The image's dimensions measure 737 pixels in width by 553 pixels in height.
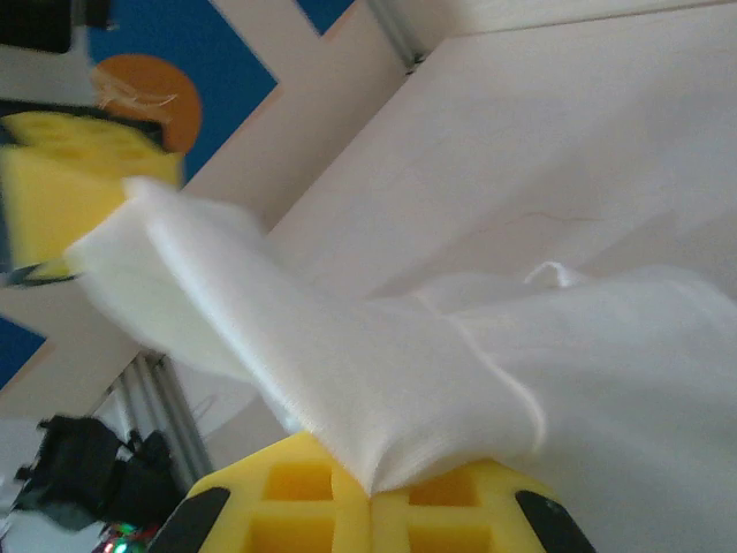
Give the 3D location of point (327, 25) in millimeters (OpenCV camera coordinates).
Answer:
(-65, -422, 758)

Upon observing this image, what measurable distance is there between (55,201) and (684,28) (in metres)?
0.580

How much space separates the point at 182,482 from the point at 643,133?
0.587 metres

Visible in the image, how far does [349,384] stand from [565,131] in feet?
1.593

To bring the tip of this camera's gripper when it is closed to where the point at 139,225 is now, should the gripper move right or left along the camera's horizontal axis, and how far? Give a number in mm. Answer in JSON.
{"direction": "left", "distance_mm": 59}

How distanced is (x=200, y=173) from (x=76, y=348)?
0.331 metres

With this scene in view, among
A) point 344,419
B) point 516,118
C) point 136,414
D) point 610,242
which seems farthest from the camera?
point 136,414

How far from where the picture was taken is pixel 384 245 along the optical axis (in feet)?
1.766

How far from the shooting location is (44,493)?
387mm

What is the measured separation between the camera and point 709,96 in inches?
15.55

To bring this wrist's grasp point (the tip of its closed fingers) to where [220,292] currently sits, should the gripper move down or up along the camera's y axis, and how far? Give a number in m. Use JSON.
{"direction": "up", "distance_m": 0.031}

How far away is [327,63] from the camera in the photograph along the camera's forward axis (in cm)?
77.8

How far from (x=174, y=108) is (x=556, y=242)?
22.37 inches

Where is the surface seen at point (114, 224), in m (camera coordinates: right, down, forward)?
(-0.065, -0.014, 0.117)

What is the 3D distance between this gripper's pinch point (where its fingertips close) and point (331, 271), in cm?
48.1

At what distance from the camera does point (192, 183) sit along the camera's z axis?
2.336ft

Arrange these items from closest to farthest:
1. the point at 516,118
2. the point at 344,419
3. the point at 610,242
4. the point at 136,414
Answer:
the point at 344,419 → the point at 610,242 → the point at 516,118 → the point at 136,414

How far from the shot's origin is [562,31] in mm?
582

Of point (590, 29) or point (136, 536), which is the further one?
point (590, 29)

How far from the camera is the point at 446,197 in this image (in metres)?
0.526

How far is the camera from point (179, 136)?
680 millimetres

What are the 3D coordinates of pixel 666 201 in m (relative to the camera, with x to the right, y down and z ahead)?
(0.242, -0.061, 0.361)

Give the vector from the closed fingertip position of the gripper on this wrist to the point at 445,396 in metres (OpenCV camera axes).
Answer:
(0.011, -0.015, -0.024)

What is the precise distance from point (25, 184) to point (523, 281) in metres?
0.356

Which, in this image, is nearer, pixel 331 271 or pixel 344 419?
pixel 344 419

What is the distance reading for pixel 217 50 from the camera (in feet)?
2.212

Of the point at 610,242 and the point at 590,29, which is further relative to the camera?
the point at 590,29
